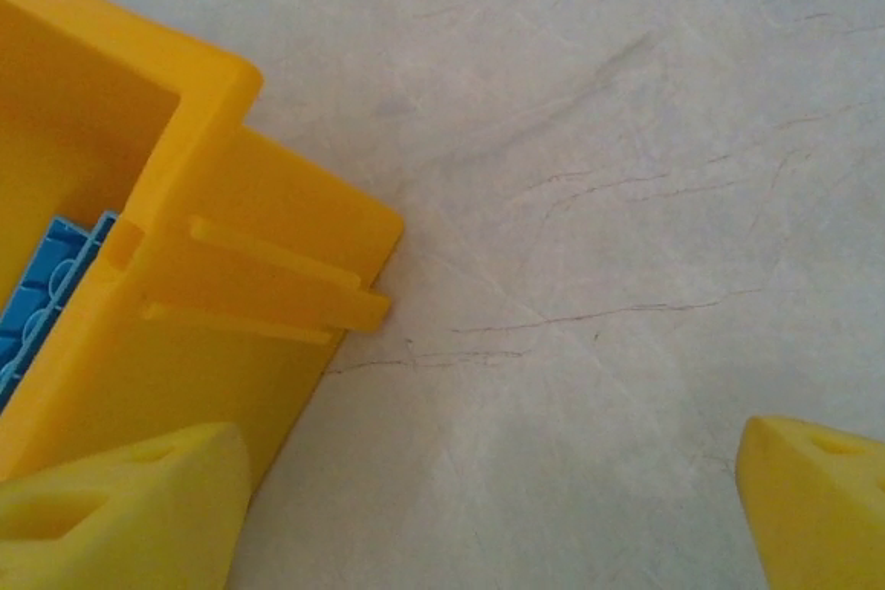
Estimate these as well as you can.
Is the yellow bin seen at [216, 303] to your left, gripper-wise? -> yes
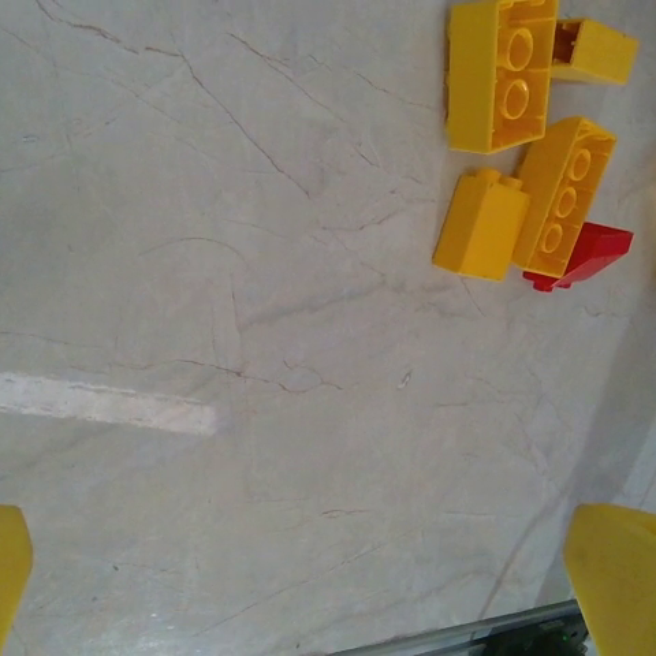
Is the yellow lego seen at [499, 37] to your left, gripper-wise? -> no
